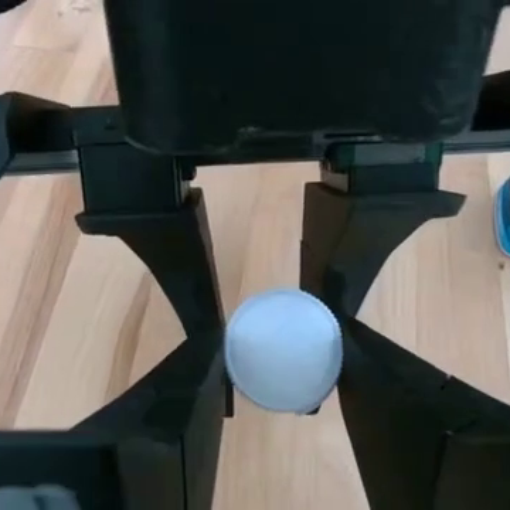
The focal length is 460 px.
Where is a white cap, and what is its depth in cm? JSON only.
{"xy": [282, 333], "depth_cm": 9.8}
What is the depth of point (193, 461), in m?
0.07
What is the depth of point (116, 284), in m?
0.24
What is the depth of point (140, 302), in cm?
24.0
